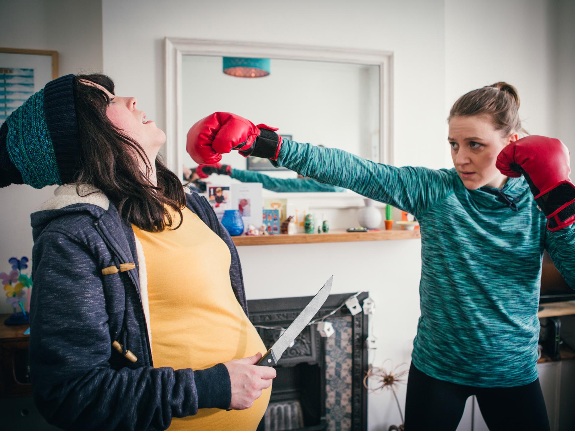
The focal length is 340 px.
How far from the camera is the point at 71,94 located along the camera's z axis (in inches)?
29.8

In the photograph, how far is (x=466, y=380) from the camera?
1007mm

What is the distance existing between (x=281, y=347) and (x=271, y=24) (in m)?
1.55

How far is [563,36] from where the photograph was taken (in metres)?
2.17

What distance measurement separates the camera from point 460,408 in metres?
1.03

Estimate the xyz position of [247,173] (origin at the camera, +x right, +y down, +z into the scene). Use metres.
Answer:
(-0.20, -0.21, 1.74)

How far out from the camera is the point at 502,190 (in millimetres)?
1000

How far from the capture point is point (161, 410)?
0.66m

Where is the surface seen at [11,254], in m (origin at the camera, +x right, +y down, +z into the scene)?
(-1.44, 0.20, 1.83)

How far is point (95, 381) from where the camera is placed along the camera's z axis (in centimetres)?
64

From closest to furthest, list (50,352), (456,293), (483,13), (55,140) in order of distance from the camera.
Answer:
(50,352)
(55,140)
(456,293)
(483,13)

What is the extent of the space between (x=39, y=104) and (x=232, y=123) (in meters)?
0.41

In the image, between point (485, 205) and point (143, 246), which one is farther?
point (485, 205)

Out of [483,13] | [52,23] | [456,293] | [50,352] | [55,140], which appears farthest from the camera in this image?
[483,13]

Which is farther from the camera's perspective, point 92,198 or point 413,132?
point 413,132

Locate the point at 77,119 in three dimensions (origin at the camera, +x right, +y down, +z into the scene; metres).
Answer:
(-0.47, -0.21, 0.78)

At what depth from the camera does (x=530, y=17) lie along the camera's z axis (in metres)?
2.18

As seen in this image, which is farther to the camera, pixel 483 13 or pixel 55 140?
pixel 483 13

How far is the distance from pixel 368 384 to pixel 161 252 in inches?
61.5

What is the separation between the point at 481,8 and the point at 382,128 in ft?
3.74

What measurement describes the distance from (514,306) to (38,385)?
46.5 inches

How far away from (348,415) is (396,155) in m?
1.45

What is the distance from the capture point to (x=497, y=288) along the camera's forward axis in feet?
3.21
